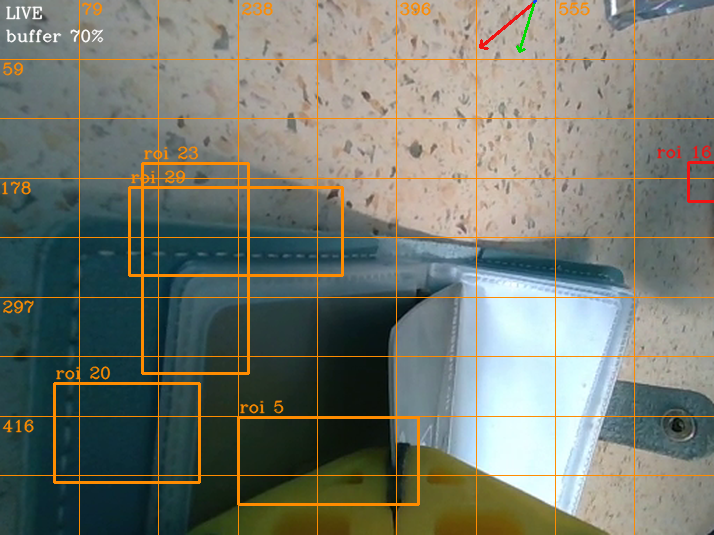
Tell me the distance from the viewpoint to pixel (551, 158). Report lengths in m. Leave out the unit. 0.149
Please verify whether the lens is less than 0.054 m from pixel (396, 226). nope
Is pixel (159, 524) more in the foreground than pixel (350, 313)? yep
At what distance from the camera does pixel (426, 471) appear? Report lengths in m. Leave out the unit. 0.079
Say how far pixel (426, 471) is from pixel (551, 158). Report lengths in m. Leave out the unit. 0.102
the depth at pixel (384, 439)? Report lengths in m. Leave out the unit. 0.096
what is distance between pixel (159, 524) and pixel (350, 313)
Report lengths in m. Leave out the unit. 0.040
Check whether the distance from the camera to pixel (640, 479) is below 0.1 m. nope
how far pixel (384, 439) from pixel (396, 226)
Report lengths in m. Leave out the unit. 0.044
